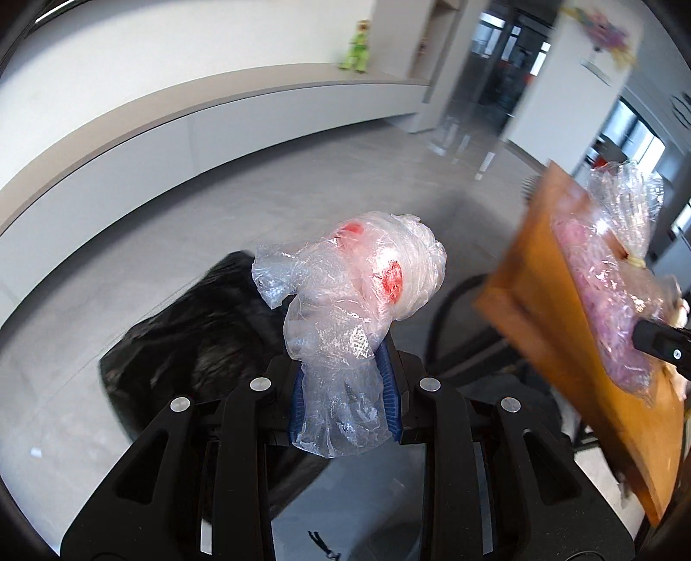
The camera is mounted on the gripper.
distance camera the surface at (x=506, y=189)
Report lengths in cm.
Around 132.6cm.
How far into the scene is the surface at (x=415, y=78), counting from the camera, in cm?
Around 99.9cm.
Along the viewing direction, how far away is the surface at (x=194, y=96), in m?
Around 0.466m.
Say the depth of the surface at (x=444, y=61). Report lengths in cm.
Around 100.8cm.
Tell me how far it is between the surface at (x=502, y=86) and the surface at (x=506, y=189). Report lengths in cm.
Around 363.6cm.
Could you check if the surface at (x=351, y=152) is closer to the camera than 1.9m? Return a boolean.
True
